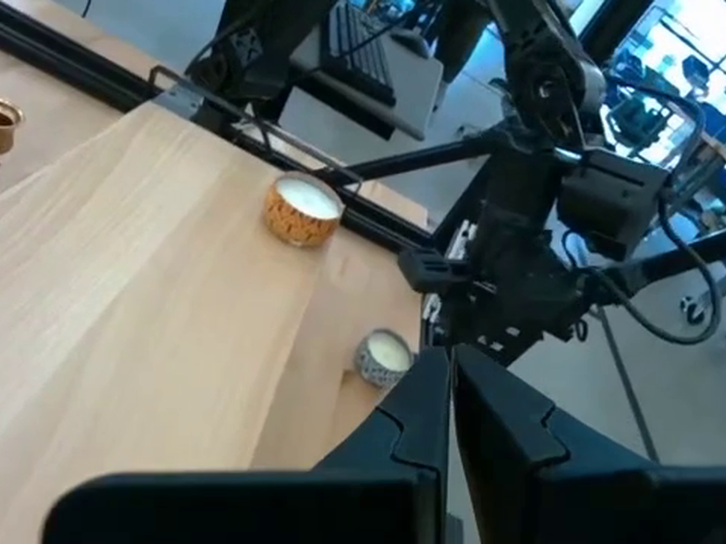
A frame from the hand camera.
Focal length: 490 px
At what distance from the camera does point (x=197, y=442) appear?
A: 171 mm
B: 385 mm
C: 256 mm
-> C: 256 mm
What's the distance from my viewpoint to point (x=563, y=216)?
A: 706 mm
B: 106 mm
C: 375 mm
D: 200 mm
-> C: 375 mm
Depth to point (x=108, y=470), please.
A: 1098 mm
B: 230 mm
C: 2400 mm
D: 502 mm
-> B: 230 mm
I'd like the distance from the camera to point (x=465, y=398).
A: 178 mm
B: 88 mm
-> B: 88 mm
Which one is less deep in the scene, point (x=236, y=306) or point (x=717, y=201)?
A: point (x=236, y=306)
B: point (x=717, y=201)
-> A: point (x=236, y=306)
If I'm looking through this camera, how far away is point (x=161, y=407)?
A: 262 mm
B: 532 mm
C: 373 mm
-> A: 262 mm
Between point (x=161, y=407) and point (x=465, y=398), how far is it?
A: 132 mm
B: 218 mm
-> B: 218 mm
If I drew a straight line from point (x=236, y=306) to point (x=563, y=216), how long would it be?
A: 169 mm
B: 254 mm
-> B: 254 mm
